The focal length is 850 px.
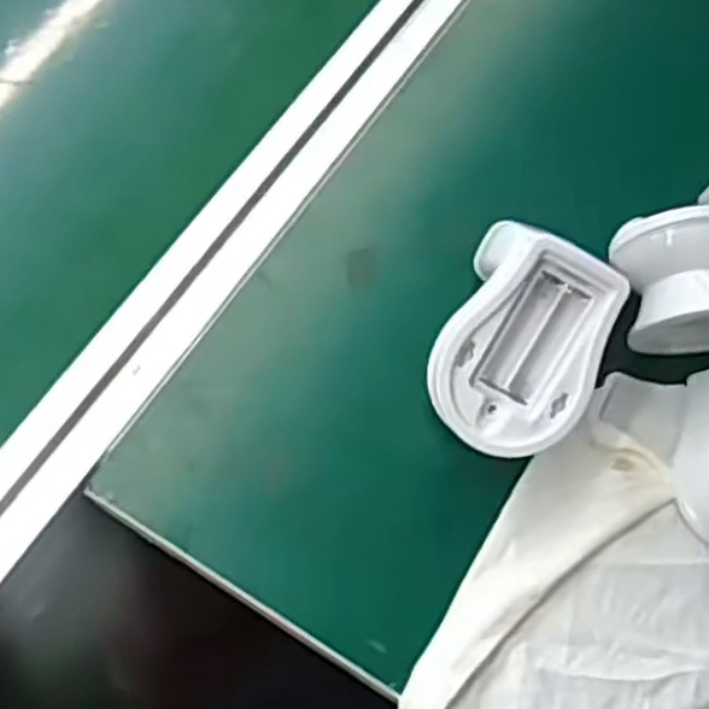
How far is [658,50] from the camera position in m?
0.740

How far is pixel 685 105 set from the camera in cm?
73.6

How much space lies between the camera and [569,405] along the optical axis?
35.3 cm

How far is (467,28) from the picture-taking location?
31.78 inches

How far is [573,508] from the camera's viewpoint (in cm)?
38.5

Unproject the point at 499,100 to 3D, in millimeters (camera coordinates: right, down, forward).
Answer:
(136, -233, 824)

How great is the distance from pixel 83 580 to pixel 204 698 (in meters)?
0.100

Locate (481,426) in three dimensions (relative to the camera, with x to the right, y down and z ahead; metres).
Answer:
(0.053, 0.031, 0.356)

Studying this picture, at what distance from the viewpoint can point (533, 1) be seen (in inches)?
30.64

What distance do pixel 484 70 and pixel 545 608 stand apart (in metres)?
0.588

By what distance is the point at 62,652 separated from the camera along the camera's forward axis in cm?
48.8

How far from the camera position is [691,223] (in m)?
0.405

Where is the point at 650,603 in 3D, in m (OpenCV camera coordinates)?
(0.133, 0.113, 0.375)

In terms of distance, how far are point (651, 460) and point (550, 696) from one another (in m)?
0.122

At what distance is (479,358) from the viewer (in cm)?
35.6

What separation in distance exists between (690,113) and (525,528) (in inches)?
19.29

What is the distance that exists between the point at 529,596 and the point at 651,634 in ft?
0.188
